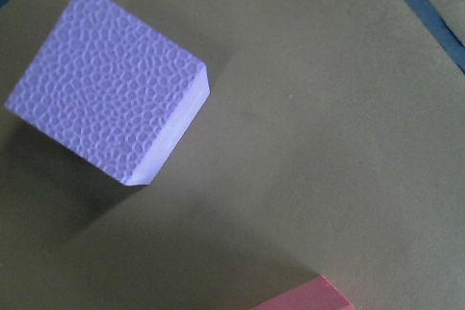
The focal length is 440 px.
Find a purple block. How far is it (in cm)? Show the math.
Position in the image: (108, 87)
Edges: (72, 151), (151, 29)
Size in pixels = √((151 − 72)² + (151 − 29)²) = 145 px
Physical size ≈ 5.9 cm
Depth = focal length × physical size / size in pixels = 440 × 5.9 / 145 = 17.9 cm
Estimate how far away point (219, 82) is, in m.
0.24
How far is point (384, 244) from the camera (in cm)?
24.7
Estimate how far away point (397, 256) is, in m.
0.25
